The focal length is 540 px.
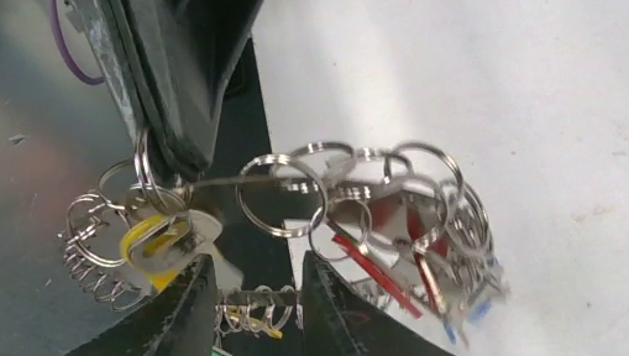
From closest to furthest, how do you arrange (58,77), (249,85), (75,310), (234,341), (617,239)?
(617,239) → (234,341) → (75,310) → (249,85) → (58,77)

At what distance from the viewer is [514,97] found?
40.0 centimetres

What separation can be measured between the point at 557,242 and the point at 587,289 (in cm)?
3.2

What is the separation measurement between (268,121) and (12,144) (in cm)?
29.8

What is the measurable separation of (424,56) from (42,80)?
0.420m

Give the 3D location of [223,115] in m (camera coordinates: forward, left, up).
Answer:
(0.477, 0.083, 0.056)

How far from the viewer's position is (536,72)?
1.326 ft

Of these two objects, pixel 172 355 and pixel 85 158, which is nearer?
pixel 172 355

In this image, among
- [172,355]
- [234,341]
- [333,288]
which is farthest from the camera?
[234,341]

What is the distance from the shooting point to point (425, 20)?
0.458 m

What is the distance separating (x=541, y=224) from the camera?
1.152 feet

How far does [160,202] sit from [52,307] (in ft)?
1.221

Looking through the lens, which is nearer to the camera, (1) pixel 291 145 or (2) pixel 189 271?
(2) pixel 189 271

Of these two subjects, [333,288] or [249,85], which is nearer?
[333,288]

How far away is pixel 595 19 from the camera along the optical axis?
410 mm

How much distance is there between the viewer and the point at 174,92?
11.9cm

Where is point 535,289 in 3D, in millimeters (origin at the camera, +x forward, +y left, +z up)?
(333, -133, -68)

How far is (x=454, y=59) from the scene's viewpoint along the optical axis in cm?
43.1

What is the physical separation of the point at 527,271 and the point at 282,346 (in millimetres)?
164

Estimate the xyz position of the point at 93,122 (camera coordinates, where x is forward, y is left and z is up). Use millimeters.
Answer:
(523, 224, 56)

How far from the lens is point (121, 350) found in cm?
7.8

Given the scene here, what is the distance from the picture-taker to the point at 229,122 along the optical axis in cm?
46.9

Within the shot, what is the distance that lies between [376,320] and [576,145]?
321mm
